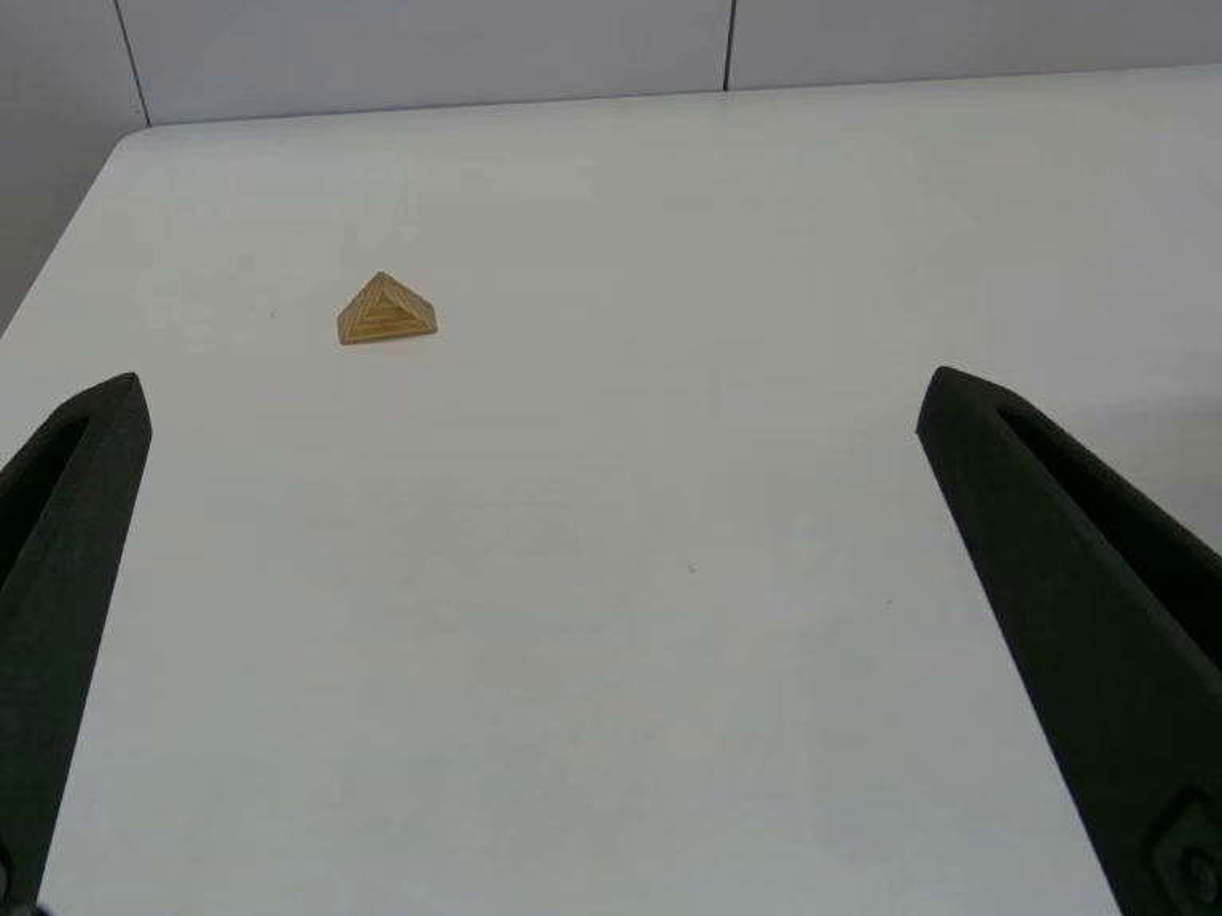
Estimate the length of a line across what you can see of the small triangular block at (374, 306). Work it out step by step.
Real span ≈ 4.2 cm
Edges: (341, 311), (426, 300)
Span in pixels = √((426 - 341)² + (311 - 300)²) = 86 px
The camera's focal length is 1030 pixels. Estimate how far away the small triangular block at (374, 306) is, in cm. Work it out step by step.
Distance = focal length · real span / span in pixels = 1030 · 4.2 / 86 = 50.3 cm
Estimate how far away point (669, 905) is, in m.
0.287
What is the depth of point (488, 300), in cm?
52.4
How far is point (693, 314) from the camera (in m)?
0.506
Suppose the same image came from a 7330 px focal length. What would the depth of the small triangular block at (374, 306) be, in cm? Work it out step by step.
Distance = focal length · real span / span in pixels = 7330 · 4.2 / 86 = 358.0 cm
